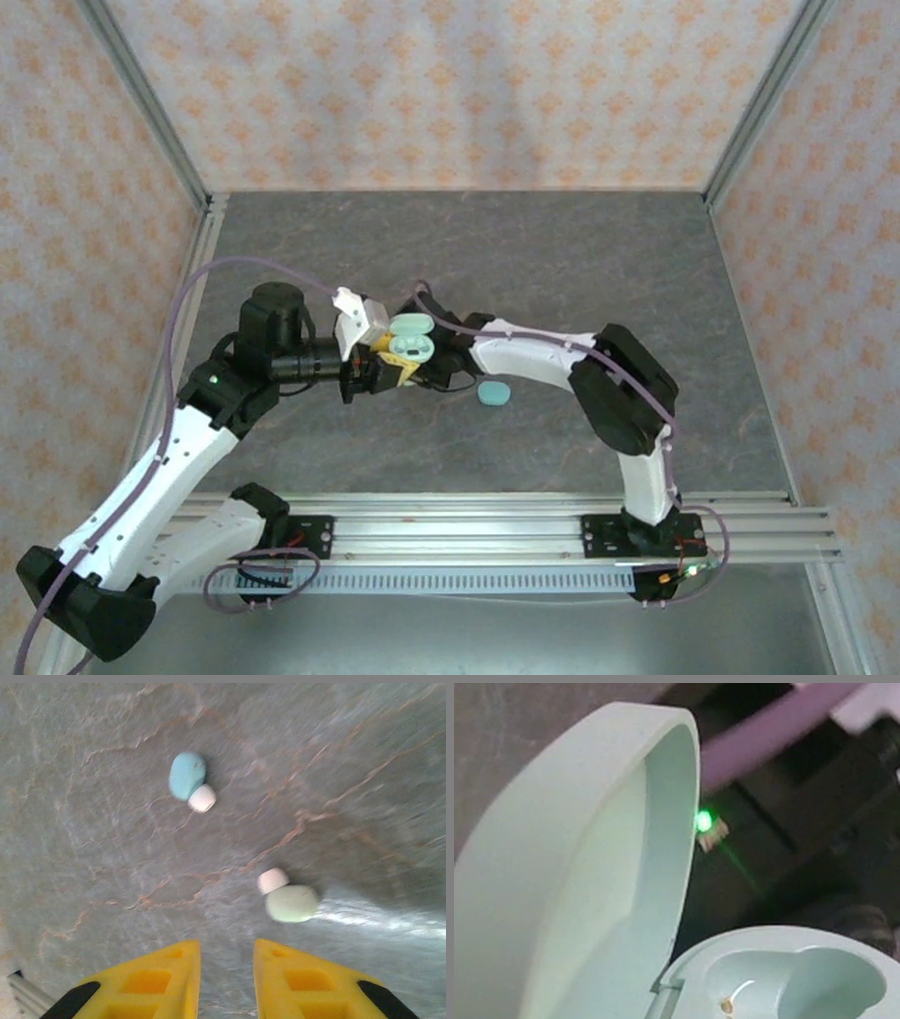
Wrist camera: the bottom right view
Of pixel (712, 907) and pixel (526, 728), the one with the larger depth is pixel (526, 728).
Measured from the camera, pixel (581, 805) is 59 mm away.
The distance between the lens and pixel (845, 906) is 137 mm.
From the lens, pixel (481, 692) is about 715 mm away.
